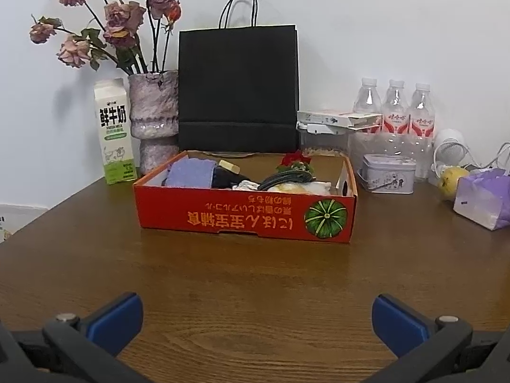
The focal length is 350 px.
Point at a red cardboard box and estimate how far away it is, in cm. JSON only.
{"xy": [264, 214], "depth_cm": 48.8}
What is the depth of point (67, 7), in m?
0.760
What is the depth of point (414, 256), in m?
0.445
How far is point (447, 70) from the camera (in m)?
0.677
